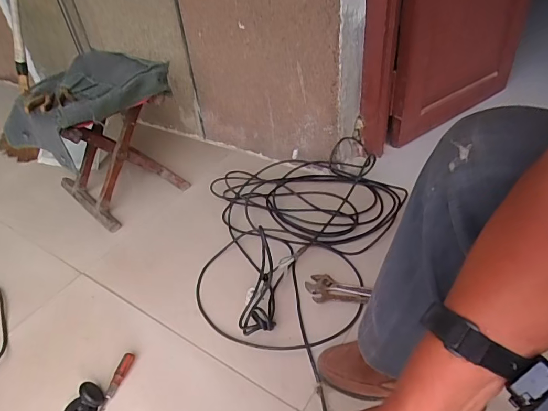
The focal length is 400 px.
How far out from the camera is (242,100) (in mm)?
1094

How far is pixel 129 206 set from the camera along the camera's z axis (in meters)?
1.110

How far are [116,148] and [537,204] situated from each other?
92.7 centimetres

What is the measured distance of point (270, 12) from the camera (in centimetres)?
83.9

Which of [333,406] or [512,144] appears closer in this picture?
[512,144]

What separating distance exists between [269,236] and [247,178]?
0.717 ft

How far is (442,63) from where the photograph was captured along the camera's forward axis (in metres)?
1.150

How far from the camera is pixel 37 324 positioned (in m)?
0.809

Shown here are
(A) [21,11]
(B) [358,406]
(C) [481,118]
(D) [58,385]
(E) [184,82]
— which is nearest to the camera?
(C) [481,118]

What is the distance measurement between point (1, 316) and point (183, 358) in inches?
16.57

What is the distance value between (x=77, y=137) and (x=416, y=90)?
0.882 meters

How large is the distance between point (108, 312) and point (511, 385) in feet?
2.452

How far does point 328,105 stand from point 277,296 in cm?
48.2

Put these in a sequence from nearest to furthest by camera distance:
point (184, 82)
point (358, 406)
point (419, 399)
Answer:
point (419, 399), point (358, 406), point (184, 82)

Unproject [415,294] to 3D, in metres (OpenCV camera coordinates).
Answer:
(0.177, 0.112, 0.514)

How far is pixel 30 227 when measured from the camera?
3.532 ft

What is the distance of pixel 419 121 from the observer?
1188 mm

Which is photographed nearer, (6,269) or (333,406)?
(333,406)

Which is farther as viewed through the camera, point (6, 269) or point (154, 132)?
point (154, 132)

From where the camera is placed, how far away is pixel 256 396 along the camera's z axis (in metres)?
0.682

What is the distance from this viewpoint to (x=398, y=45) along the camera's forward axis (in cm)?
102.6

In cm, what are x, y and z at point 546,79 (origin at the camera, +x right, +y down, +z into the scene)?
(83.7, -38.6, 127.3)

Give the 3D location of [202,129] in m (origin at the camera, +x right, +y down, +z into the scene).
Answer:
(-0.235, -0.249, 1.322)
